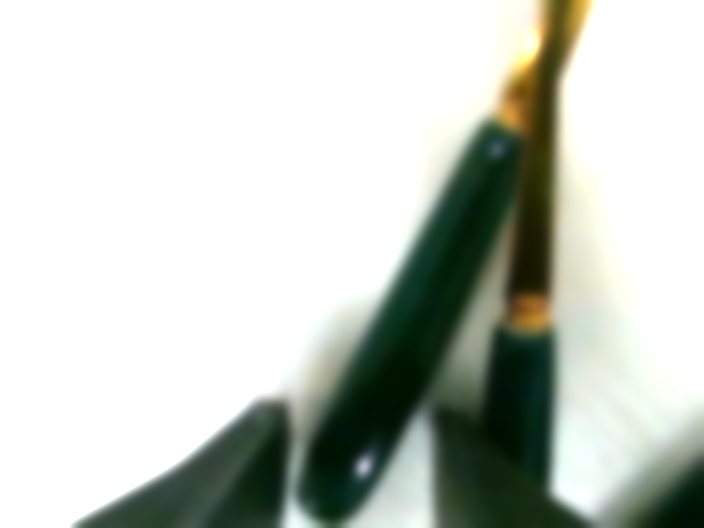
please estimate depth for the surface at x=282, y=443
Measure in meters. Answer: 0.143
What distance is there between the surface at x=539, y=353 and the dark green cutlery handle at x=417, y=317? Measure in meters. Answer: 0.023
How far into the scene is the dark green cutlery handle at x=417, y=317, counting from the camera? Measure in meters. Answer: 0.139
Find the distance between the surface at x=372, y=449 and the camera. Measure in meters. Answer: 0.145
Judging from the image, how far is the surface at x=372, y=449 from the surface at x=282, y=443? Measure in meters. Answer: 0.016
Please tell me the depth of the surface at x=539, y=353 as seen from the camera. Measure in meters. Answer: 0.139
